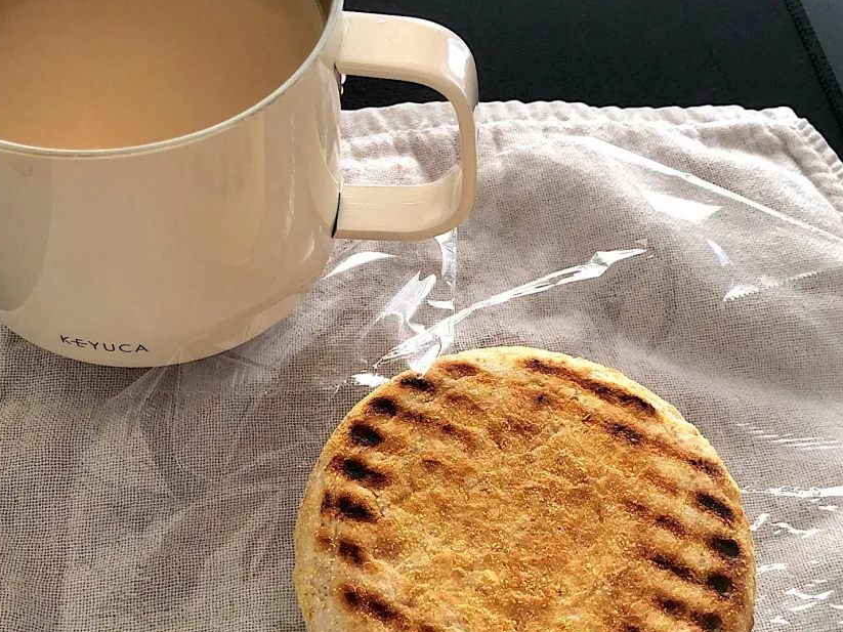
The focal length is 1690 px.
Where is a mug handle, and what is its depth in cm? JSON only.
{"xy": [425, 69], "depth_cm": 33.6}
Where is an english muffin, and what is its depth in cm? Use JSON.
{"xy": [525, 570], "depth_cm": 33.9}
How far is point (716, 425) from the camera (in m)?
0.39
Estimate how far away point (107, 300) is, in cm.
34.1
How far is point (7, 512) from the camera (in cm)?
36.5
